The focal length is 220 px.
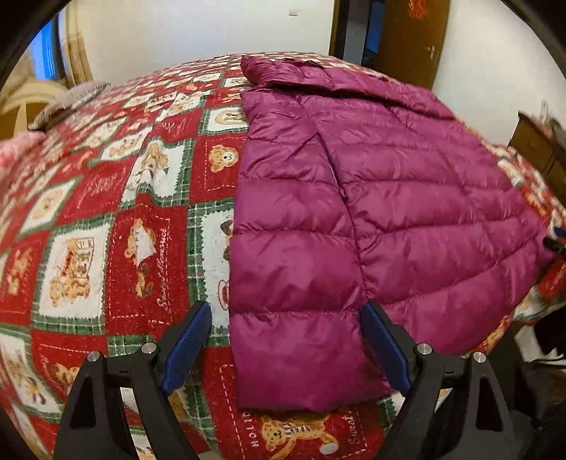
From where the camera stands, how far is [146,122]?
0.249m

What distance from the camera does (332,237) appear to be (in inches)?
4.97

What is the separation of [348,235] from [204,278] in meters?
0.090

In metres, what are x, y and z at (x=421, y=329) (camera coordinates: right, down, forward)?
(0.076, 0.048, 0.099)

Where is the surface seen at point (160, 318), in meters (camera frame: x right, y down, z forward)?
(-0.065, 0.039, 0.095)

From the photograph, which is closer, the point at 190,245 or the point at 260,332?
the point at 260,332

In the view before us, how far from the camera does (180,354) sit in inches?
2.83

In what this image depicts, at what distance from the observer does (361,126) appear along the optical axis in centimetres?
20.1

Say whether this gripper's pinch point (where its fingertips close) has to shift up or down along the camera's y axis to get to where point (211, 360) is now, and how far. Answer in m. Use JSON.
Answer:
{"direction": "down", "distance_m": 0.030}

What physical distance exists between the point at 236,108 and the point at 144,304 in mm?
260

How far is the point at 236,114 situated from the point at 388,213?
8.42 inches

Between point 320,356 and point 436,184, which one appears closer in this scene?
point 320,356

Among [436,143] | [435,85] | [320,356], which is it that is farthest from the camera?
[435,85]

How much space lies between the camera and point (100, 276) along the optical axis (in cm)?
10.8

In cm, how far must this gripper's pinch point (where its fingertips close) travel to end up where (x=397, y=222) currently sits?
9.1

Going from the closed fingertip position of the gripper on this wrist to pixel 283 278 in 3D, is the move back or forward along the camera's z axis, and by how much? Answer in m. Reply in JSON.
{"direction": "back", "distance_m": 0.025}

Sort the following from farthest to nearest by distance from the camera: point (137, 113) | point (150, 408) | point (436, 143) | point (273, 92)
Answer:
point (137, 113) > point (273, 92) > point (436, 143) > point (150, 408)

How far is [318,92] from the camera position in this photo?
0.248 meters

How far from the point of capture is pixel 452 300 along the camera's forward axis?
0.107 m

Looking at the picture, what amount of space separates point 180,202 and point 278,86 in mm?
221

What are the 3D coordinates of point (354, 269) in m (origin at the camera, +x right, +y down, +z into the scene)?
(0.039, 0.014, 0.118)

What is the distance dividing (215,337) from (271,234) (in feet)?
0.213

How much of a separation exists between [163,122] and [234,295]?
26.5 cm

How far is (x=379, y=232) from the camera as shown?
13.1 centimetres

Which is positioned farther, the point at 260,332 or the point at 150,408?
the point at 260,332

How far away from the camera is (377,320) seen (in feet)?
0.294

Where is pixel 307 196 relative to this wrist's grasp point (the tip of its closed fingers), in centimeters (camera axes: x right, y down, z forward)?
(1.4, -6.6, 0.8)
